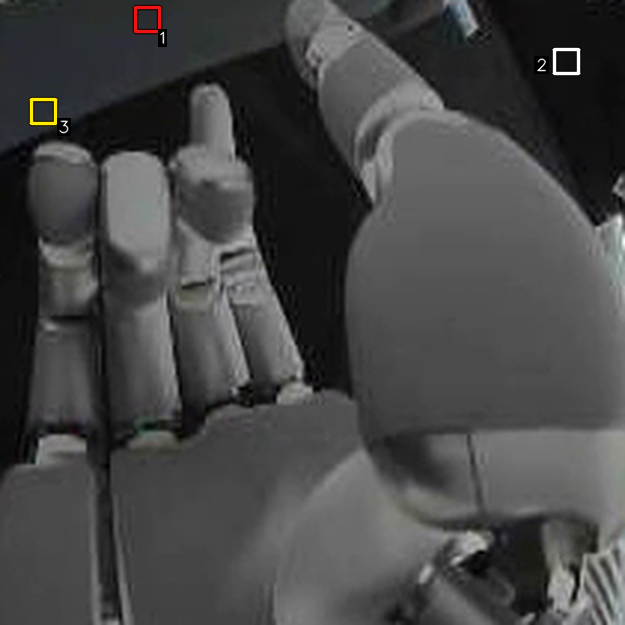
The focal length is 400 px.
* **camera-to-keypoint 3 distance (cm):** 25
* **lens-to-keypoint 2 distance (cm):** 246
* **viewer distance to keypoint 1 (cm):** 25
